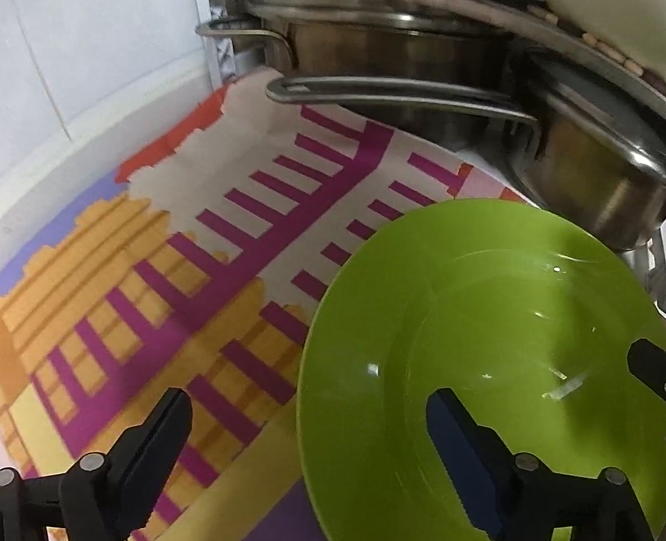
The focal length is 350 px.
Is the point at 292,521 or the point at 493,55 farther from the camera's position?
the point at 493,55

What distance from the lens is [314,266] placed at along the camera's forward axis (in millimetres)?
170

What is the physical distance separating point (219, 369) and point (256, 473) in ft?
0.156

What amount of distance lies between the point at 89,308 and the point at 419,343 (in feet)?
0.551

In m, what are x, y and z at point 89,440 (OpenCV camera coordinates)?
(-0.108, 0.074, 0.112)

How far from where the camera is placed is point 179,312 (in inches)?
6.00

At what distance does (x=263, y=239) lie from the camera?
0.588ft

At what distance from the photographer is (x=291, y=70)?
0.621 feet

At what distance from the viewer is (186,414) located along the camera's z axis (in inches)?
3.70

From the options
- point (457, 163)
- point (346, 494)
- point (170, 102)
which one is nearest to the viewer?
point (346, 494)

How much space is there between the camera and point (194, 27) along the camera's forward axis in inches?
8.47

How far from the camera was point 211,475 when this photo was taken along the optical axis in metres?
0.110

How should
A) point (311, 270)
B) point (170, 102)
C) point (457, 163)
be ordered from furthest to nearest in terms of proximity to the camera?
point (170, 102) → point (457, 163) → point (311, 270)

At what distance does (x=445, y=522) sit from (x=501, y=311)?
100 mm

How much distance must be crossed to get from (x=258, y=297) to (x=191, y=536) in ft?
0.363

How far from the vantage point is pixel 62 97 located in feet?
0.523

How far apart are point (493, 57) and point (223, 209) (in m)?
0.191

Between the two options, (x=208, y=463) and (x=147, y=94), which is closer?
(x=208, y=463)

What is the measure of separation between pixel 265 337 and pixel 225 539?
88 millimetres

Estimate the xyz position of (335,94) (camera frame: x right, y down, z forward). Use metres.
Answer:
(0.002, -0.084, 0.151)

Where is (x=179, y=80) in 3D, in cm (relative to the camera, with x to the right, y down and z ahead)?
(-11.9, -15.6, 22.8)

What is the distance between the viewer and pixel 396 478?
106 millimetres

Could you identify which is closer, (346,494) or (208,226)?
(346,494)
